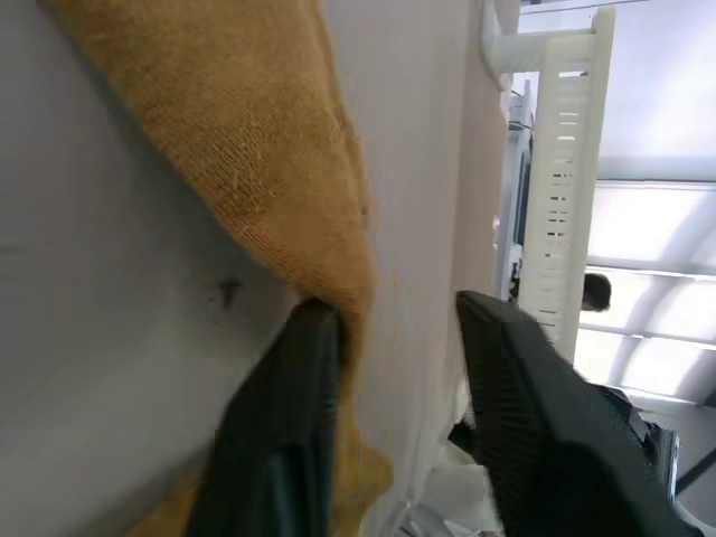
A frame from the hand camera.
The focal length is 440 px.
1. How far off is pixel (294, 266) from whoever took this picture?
The camera is 8.8 cm from pixel (294, 266).
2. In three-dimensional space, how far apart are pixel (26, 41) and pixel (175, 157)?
Estimated: 2.6 cm.
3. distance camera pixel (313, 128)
It's about 9.6 cm away.
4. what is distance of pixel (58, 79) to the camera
Close to 7.0 cm.
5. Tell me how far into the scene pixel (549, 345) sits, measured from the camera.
It's 7.2 cm away.
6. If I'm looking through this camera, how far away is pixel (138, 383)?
9.0 cm from the camera.
